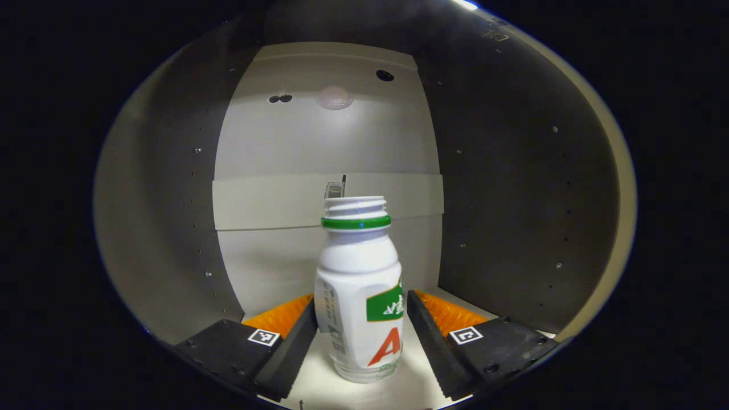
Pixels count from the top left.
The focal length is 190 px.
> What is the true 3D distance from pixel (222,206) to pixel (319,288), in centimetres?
20.2
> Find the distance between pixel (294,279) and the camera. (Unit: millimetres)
227
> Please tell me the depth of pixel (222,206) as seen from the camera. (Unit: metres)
0.195
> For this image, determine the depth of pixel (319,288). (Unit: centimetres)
9.3
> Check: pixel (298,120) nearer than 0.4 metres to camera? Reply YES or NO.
YES
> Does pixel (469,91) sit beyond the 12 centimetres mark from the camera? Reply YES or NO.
YES
